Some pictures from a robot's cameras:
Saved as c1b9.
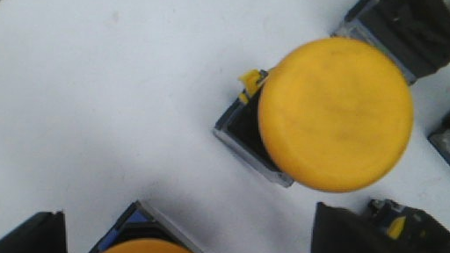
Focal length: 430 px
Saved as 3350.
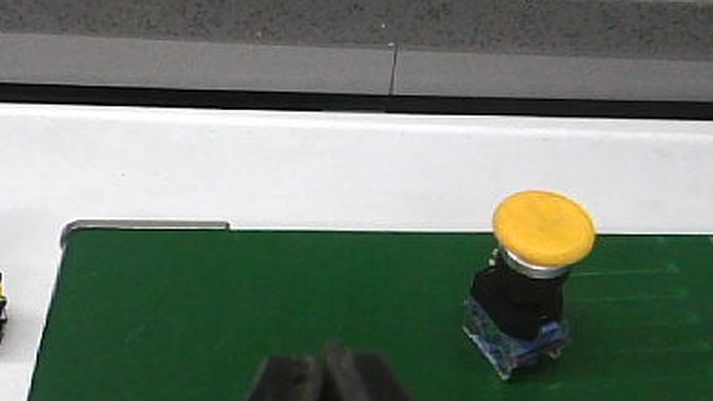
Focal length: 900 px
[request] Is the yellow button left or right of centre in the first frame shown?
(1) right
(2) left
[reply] (1) right
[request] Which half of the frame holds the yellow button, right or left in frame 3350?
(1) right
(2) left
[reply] (1) right
